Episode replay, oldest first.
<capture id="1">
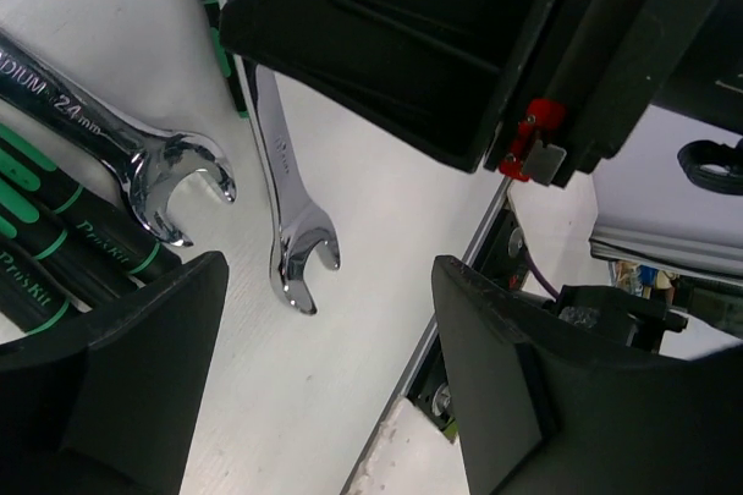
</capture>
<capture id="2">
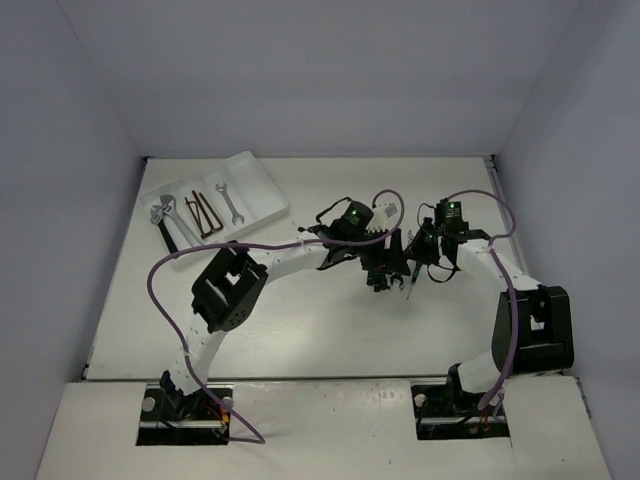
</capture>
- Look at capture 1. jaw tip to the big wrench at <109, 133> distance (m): 0.092
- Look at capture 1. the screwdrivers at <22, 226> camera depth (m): 0.148
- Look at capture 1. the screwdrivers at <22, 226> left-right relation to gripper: left
